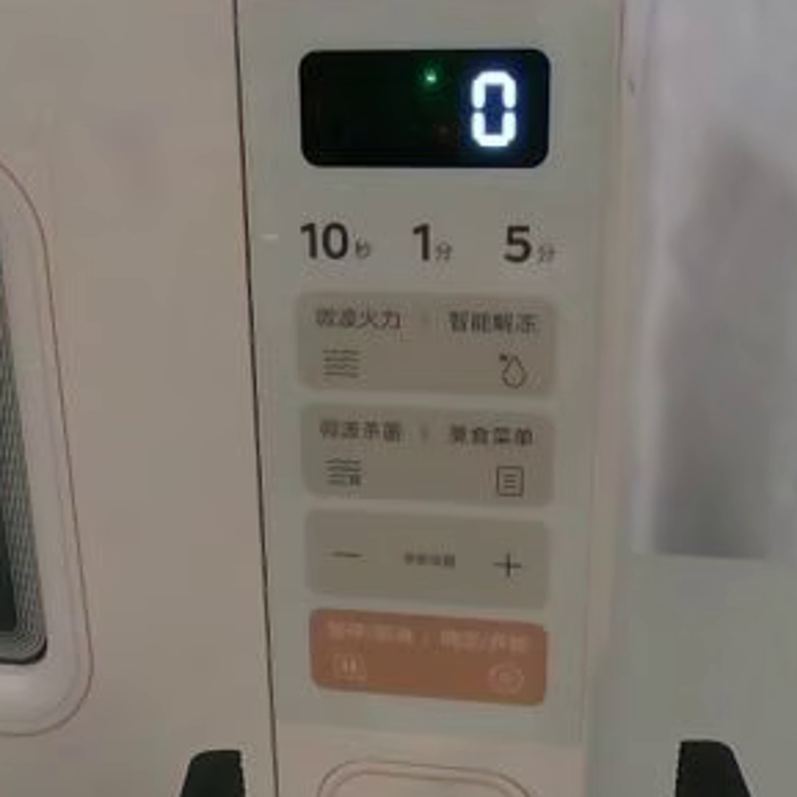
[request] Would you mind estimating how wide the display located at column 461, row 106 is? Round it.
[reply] 0.02 m.
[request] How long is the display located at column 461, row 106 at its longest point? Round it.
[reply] 0.05 m.
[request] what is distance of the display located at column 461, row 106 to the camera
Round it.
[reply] 0.23 m.
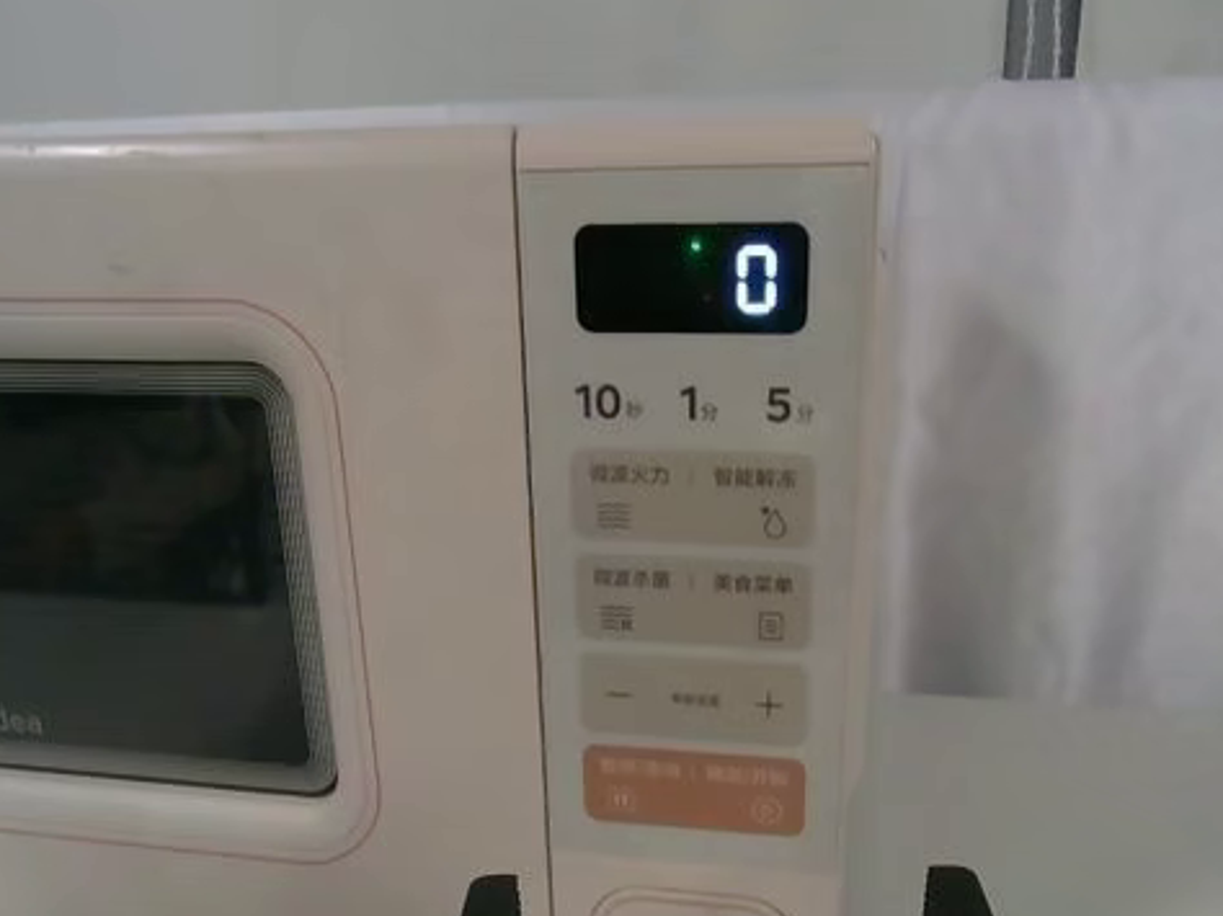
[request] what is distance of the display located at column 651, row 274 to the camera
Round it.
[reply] 0.23 m.
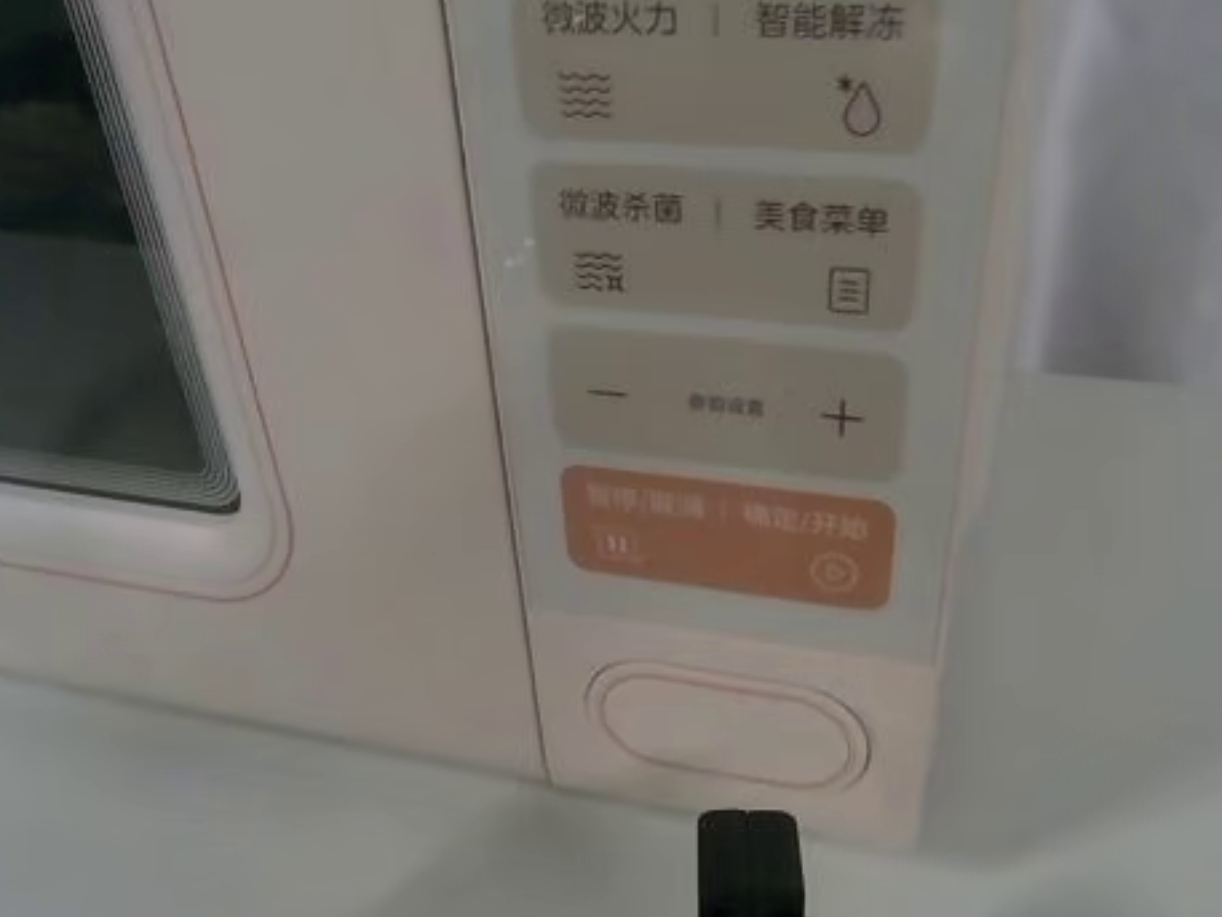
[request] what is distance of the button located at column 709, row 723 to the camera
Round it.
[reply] 0.21 m.
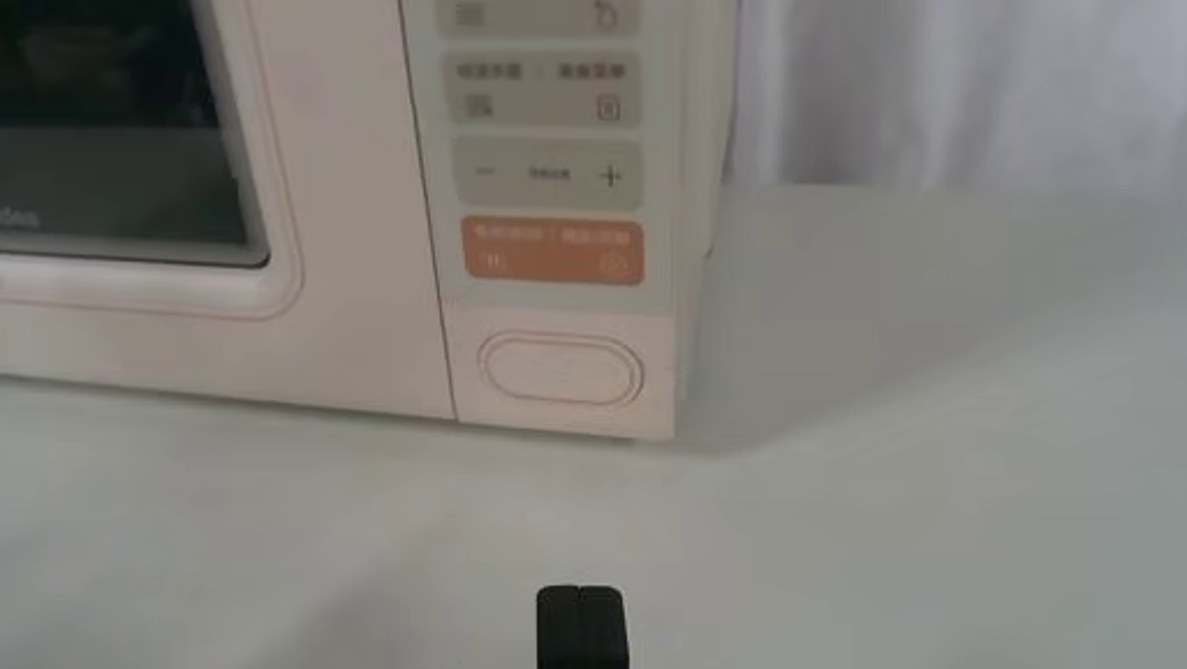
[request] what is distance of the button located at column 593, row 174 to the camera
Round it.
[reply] 0.27 m.
